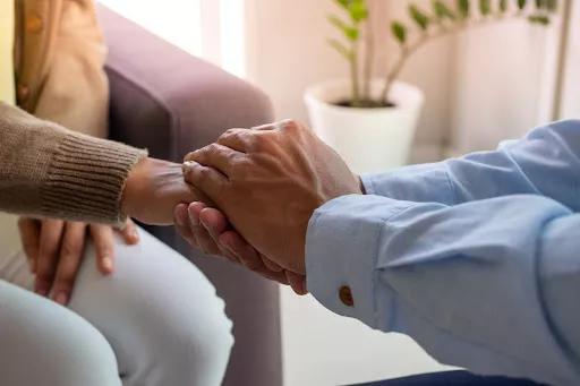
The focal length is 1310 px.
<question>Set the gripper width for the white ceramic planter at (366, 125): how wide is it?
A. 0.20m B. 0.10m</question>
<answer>A</answer>
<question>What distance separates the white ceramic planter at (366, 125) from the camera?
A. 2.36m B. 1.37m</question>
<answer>A</answer>
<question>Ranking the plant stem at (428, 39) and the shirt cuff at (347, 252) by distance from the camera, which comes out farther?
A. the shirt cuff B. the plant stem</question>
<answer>B</answer>
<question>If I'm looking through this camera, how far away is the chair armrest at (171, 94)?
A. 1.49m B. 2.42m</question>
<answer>A</answer>
